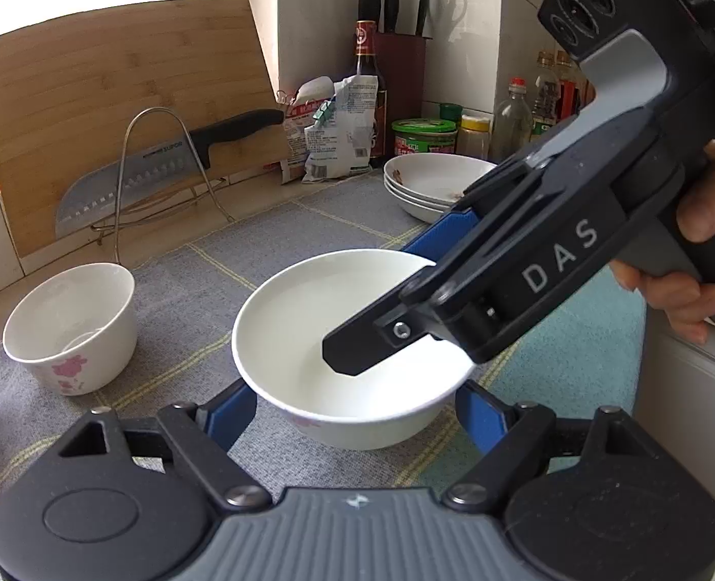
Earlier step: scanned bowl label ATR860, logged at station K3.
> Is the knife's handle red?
No, it's black.
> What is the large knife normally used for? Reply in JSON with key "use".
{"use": "cutting food"}
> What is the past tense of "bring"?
Brought
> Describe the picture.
A gripper is over a cloth-covered kitchen counter with white bowls, a knife by a wooden board, stacked dishes and bottles, while a hand holds a black device marked DAS.
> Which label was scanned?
The scanned label was ATR860.
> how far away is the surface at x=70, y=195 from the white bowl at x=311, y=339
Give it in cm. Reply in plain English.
The surface at x=70, y=195 lies at a distance from the white bowl at x=311, y=339 of about 29.2 centimetres.
